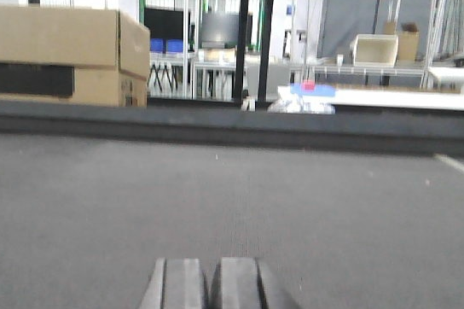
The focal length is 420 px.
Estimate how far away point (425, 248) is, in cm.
51.7
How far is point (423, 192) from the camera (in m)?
0.708
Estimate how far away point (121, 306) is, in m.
0.394
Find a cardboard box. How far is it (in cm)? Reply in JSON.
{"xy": [31, 52], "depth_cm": 99.5}
